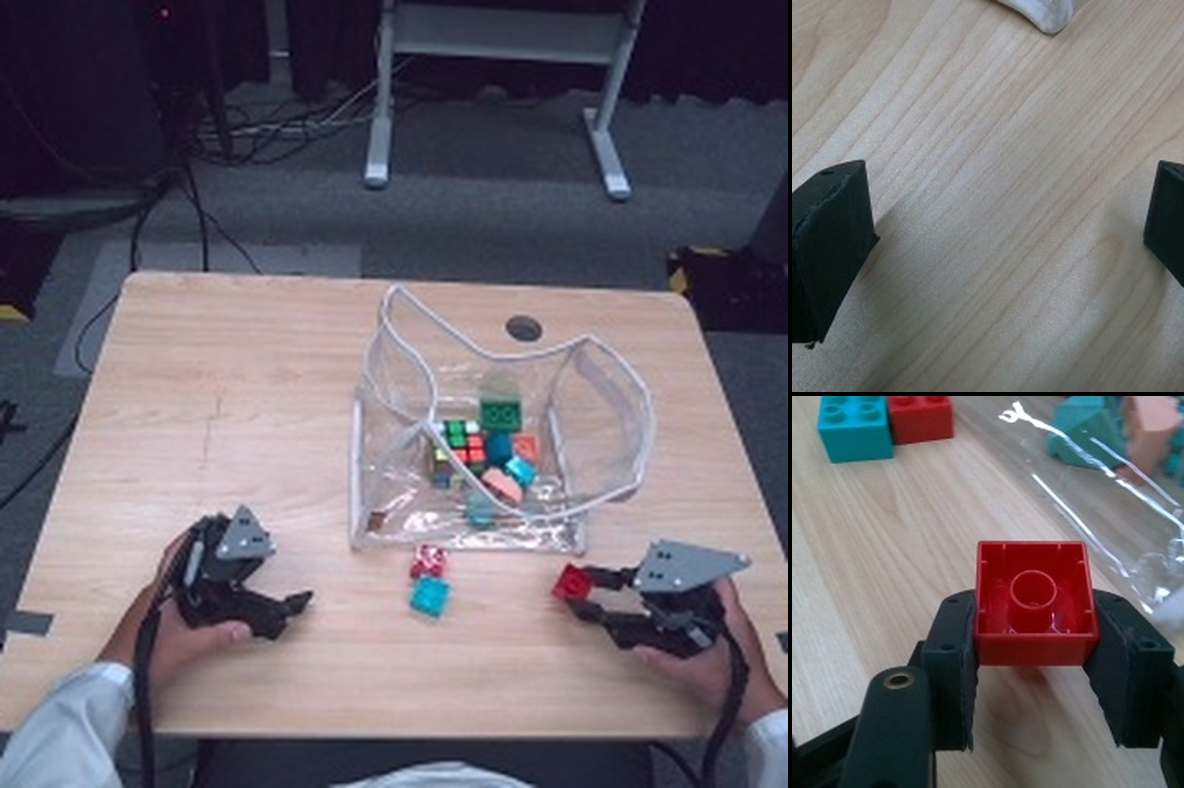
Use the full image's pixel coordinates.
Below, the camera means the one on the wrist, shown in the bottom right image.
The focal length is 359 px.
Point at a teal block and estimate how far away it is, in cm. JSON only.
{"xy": [853, 426], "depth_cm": 16.6}
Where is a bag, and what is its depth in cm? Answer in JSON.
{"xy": [1180, 520], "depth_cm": 17.1}
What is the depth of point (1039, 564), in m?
0.10
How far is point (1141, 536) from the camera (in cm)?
16.4
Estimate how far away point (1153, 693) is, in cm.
7.3
